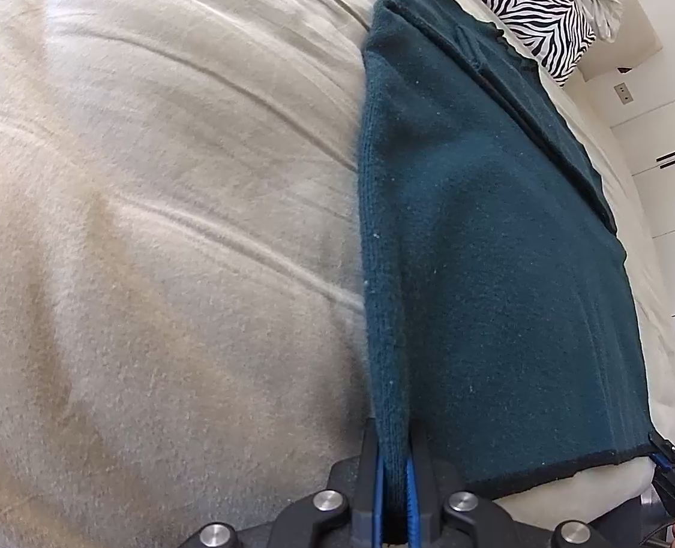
estimated depth of pixel x=483, y=38: 0.395m
foreground pick, pixel x=555, y=127 vs pixel x=343, y=123: pixel x=343, y=123
further back: pixel x=150, y=542 or pixel x=239, y=378: pixel x=239, y=378
more distant: pixel x=226, y=165 or pixel x=142, y=241: pixel x=226, y=165
